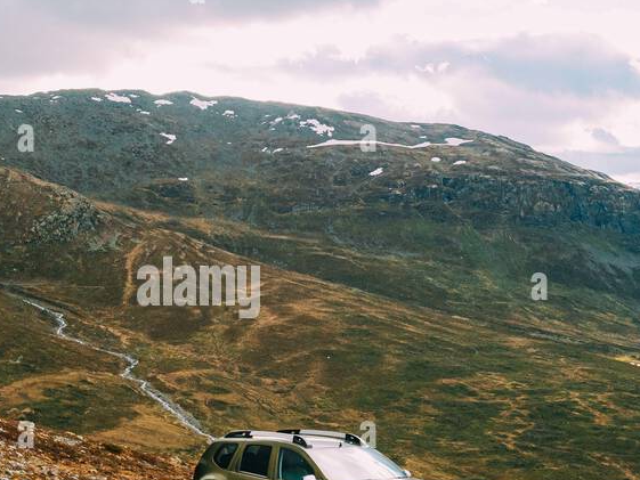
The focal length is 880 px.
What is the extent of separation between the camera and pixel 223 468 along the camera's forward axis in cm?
1623

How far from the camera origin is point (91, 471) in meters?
37.9

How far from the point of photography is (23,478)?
115 ft

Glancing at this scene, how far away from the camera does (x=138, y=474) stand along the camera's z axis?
1560 inches

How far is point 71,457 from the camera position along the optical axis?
39876 millimetres

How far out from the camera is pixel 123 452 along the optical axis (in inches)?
1780

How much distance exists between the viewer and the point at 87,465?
38.9m

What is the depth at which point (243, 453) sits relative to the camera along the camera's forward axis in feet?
52.4

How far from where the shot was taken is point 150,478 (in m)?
39.3
